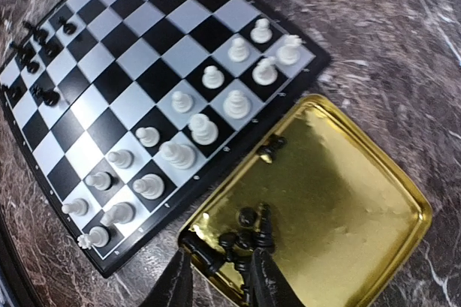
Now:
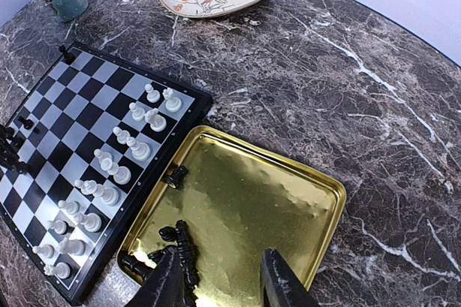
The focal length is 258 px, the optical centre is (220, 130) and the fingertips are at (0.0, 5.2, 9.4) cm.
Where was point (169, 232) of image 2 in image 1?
[251, 216]
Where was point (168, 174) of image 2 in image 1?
[263, 144]
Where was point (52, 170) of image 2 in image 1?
[97, 99]
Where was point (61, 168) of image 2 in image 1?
[113, 100]
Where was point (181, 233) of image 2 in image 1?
[266, 222]
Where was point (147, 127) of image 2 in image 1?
[248, 74]
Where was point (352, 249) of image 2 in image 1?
[411, 270]
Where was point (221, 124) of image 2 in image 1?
[333, 97]
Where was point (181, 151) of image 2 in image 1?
[284, 119]
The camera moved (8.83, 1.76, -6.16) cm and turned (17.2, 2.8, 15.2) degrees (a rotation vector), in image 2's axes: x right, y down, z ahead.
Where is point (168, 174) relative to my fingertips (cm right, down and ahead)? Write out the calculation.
In image 1: (263, 144)
Lens distortion: small
Corrected for the turn = (263, 144) rotated by (-17.2, -2.8, -15.2) degrees = (265, 213)
Shift in x = 265 - 168 = 97 px
Pixels from centre = 265 - 220 = 45 px
Depth = (focal length * move right - pixels from centre * move ahead) / shift = (258 * 8.83 - 45 * (-6.16)) / 97 = (2278.14 - (-277.2)) / 97 = 2555.34 / 97 = 26.3 cm
Right of the camera ≈ -5.5 cm
Down from the camera ≈ 4.6 cm
Offset = (right, down, depth) - fingertips = (-5.5, 4.6, 26.3) - (0.0, 5.2, 9.4) = (-5.5, -0.6, 16.9) cm
Would closing now pinch that exact spot? no
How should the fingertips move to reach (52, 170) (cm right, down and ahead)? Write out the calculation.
In image 1: (97, 99)
Lens distortion: too large to triangulate
Estimated depth ≈ 26.5 cm
Right of the camera ≈ -20.5 cm
Down from the camera ≈ 4.9 cm
Offset = (right, down, depth) - fingertips = (-20.5, 4.9, 26.5) - (0.0, 5.2, 9.4) = (-20.5, -0.3, 17.1) cm
Would closing now pinch that exact spot? no
